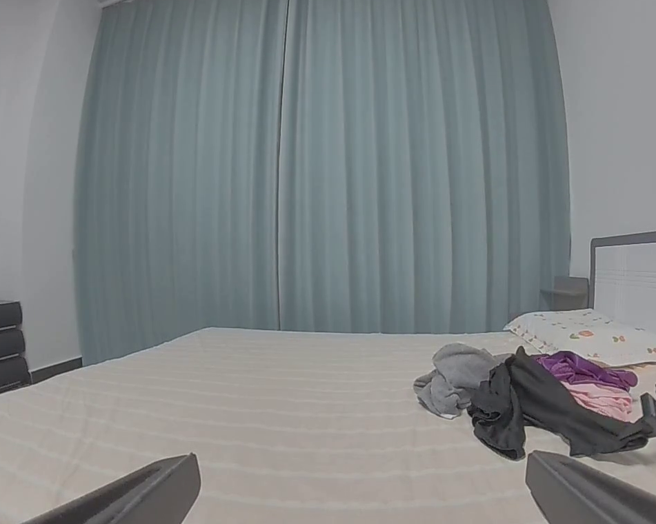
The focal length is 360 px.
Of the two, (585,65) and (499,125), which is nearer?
(585,65)

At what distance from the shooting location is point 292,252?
2063mm

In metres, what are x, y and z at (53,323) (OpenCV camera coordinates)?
(-1.965, 0.399, 2.194)

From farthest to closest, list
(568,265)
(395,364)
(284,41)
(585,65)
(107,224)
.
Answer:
(107,224)
(284,41)
(568,265)
(585,65)
(395,364)

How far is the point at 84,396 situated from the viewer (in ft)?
2.59

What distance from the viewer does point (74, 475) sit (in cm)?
45.2

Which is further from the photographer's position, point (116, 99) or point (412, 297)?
point (116, 99)

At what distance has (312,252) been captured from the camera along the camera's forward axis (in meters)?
2.04

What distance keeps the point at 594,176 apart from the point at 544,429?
149.1 centimetres

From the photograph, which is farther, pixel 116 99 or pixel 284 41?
pixel 116 99

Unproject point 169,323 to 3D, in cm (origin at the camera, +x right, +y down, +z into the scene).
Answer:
(-103.7, 38.4, 222.2)

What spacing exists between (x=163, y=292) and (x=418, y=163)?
1.76 meters

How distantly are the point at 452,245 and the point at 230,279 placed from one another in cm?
131.5

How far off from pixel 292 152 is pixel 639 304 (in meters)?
1.90

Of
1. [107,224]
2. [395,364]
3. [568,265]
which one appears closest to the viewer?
[395,364]

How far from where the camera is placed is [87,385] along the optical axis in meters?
0.88

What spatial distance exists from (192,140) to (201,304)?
1.03 metres

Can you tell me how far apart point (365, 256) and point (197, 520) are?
1685 millimetres

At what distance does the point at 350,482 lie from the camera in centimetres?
47.9

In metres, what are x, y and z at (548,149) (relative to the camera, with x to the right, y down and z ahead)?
(1.252, -0.670, 1.796)

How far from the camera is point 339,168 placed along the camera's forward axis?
2015 millimetres

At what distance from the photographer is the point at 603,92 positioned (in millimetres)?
1322

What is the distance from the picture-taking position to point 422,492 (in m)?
0.44
